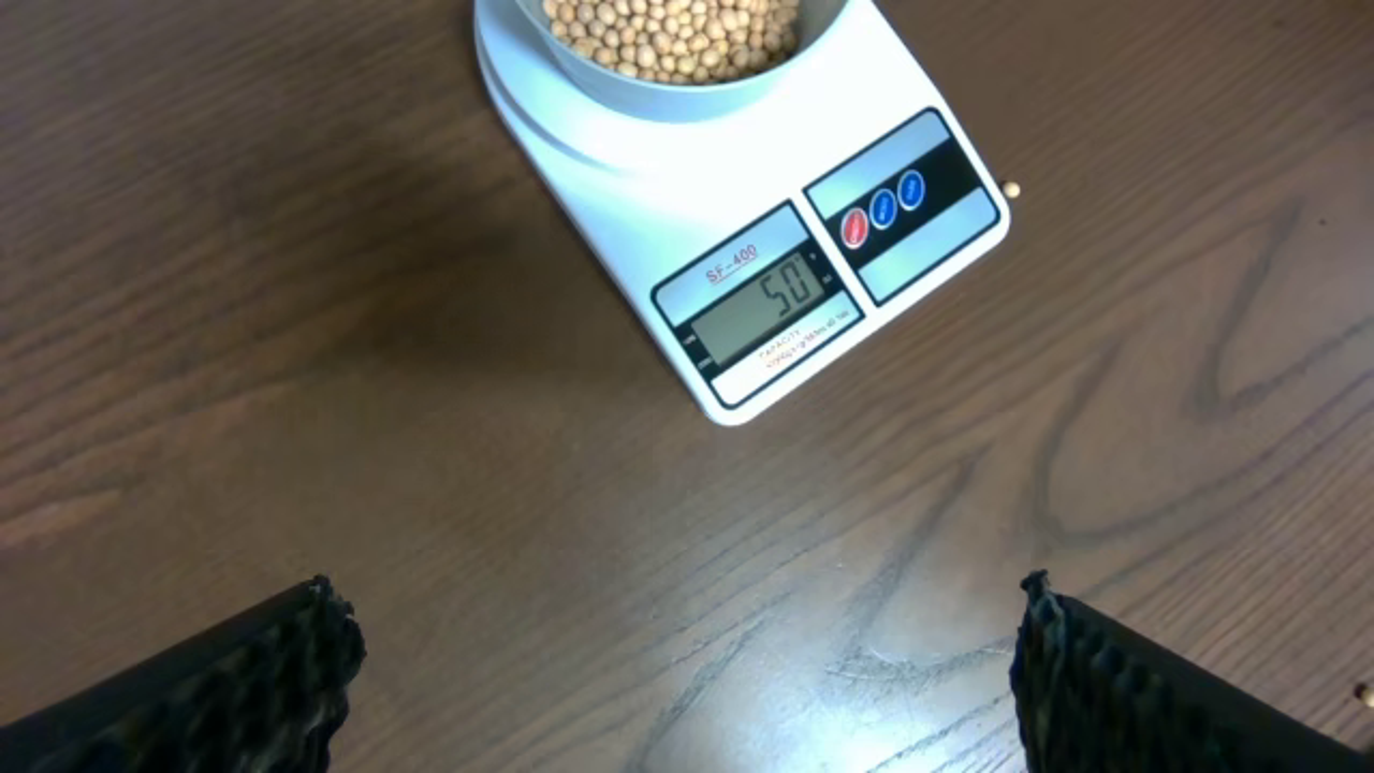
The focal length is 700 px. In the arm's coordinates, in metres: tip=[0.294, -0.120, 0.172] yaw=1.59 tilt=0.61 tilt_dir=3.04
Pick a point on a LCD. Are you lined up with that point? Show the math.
LCD: at (767, 290)
Going straight down, the gripper lands at: (650, 543)
Gap right in the image ≈ 0.043 m
Gap up in the image ≈ 0.096 m
Image right, in the arm's axes = (cos(yaw), sin(yaw)) = (cos(1.59), sin(1.59)) = (-0.019, 1.000)
Image up, in the arm's axes = (-sin(yaw), cos(yaw)) = (-1.000, -0.019)
Move = gap right · image right + gap up · image up = 0.043 · (-0.019, 1.000) + 0.096 · (-1.000, -0.019) = (-0.097, 0.041) m
New position = tip + move = (0.294, -0.120) + (-0.097, 0.041) = (0.197, -0.079) m
Length of the move = √((-0.097)² + 0.041²) = 0.105 m
Lined up (within 0.02 m)? 0.105 ≥ 0.02, so no
